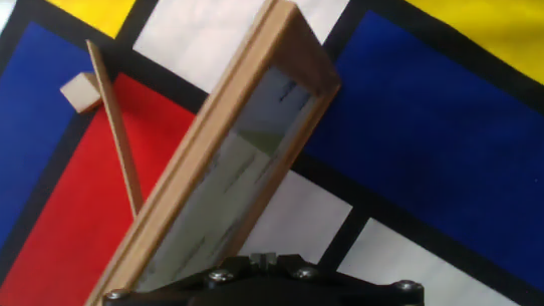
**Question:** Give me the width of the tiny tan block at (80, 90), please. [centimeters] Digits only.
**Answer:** 3.2

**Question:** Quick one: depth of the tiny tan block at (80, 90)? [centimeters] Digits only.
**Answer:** 44.5

